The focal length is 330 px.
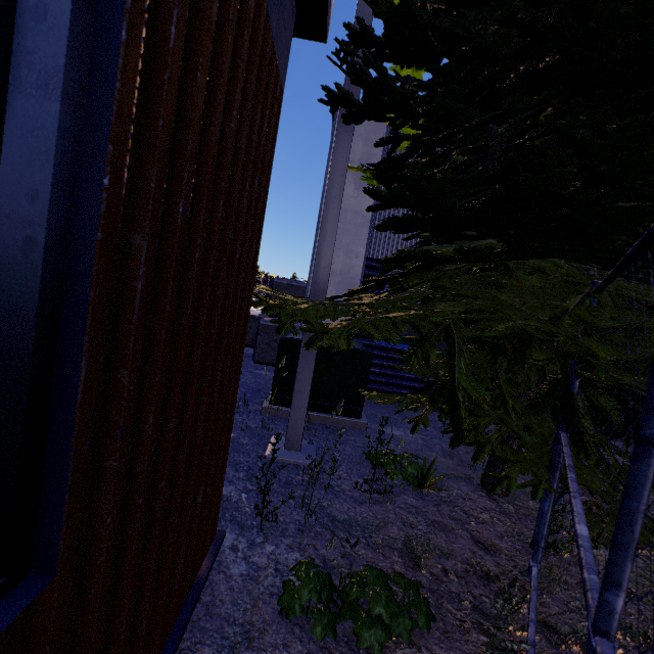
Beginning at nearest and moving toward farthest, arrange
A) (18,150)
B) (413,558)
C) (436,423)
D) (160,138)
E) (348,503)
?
1. (18,150)
2. (160,138)
3. (413,558)
4. (348,503)
5. (436,423)

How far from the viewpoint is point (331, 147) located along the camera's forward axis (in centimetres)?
585

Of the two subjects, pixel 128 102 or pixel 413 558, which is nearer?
pixel 128 102

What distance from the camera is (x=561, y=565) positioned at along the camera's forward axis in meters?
2.62

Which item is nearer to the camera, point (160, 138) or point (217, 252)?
point (160, 138)

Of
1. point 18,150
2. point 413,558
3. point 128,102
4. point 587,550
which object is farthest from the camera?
point 413,558

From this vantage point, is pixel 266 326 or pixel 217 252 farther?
pixel 266 326

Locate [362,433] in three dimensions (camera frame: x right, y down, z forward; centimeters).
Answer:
(48, 146, 446)

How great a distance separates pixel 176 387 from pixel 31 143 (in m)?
0.80

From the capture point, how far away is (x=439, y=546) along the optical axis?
2604 mm

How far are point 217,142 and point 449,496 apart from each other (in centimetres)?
351

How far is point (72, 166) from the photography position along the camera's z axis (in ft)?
2.07

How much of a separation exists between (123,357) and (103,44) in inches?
25.6

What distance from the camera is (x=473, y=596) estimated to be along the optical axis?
220 cm

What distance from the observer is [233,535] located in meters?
2.38

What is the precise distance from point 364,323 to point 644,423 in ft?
7.20

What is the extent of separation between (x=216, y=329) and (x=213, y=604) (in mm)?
1589

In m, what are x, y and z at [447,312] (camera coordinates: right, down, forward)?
(0.74, -0.09, 2.02)

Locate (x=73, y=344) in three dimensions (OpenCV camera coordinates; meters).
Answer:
(-0.52, 0.04, 0.67)

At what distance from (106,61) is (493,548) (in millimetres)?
3572

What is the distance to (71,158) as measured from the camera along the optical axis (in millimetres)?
626

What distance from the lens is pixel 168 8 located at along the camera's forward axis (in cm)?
76

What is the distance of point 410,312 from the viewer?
7.00 feet
